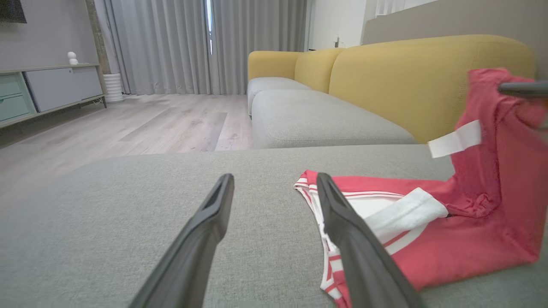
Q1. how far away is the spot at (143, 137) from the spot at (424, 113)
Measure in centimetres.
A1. roughly 176.4 centimetres

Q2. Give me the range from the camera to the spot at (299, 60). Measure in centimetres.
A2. roughly 246.7 centimetres

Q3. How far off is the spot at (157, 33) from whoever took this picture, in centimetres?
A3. roughly 309.2 centimetres

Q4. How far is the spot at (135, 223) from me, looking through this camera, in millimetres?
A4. roughly 245 millimetres

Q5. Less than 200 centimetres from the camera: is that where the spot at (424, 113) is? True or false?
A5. true

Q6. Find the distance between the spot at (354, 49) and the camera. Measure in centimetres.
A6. roughly 132.8 centimetres

